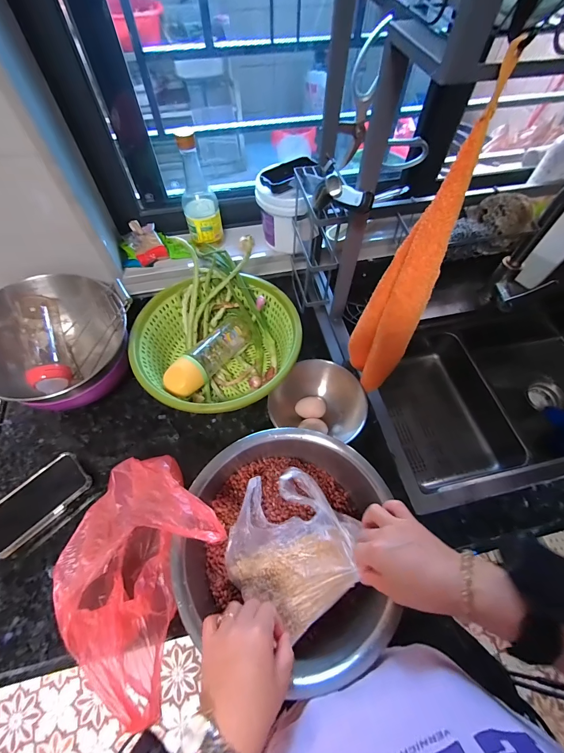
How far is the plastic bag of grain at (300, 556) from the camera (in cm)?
42.6
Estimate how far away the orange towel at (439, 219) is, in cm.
38.0
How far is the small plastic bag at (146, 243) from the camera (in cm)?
64.6
